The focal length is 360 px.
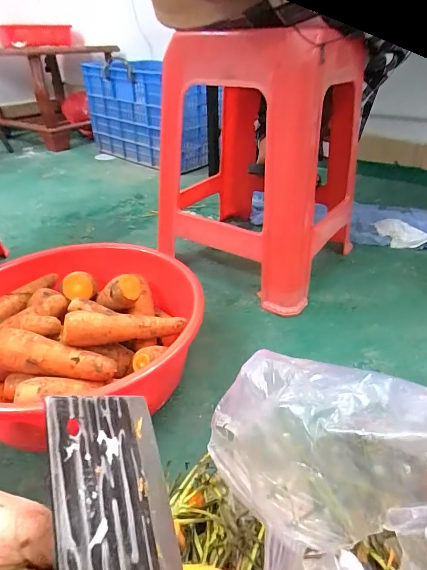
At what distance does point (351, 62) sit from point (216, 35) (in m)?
0.25

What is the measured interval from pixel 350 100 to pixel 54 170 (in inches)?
49.51

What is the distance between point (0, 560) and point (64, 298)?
16.03 inches

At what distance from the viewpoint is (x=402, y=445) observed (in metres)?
0.23

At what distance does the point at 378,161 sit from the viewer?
1315mm

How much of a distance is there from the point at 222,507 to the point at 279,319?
1.280 ft

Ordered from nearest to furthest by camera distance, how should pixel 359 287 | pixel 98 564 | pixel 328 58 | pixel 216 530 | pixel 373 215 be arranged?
pixel 98 564, pixel 216 530, pixel 328 58, pixel 359 287, pixel 373 215

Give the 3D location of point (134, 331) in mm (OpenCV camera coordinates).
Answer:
(-109, 64, 501)

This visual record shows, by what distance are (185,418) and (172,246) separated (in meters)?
0.44

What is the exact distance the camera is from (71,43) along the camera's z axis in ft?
6.08

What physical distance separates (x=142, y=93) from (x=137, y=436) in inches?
57.13

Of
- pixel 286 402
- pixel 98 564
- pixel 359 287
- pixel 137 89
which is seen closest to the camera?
pixel 98 564

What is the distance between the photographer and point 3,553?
7.44 inches

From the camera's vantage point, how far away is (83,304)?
1.758 feet

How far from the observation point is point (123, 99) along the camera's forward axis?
146.5 centimetres

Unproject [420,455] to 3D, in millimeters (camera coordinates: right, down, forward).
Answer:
(125, 103, 219)

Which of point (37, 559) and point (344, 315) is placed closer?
point (37, 559)

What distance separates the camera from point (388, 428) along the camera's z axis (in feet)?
0.78

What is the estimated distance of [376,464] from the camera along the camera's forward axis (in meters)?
0.23

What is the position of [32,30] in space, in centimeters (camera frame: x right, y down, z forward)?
(-99.3, -139.8, 200.0)

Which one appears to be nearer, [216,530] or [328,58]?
[216,530]

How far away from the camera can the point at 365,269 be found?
0.87m

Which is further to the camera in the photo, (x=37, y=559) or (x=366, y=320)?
(x=366, y=320)
